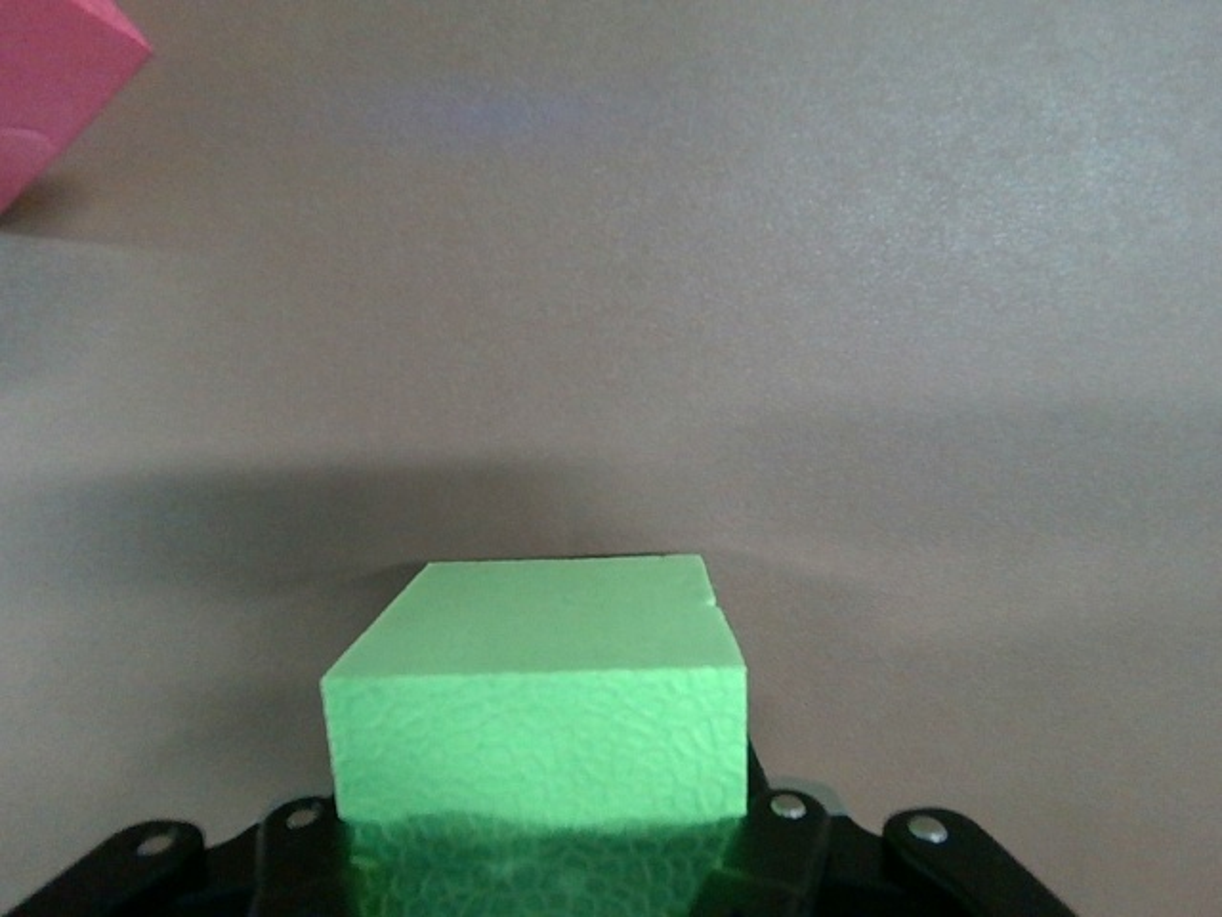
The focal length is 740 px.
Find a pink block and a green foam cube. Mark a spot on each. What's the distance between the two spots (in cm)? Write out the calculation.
Pink block: at (69, 52), depth ≈ 14.4 cm
Green foam cube: at (520, 692), depth ≈ 10.6 cm
Gap in the image plane ≈ 14.7 cm
Depth gap = 14.4 − 10.6 = 3.8 cm
Total distance = √(gap in the image plane² + depth gap²) = √(14.7² + 3.8²) = 15.2 cm
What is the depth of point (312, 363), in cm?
17.2
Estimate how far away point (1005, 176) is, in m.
0.16
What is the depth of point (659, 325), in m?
0.17
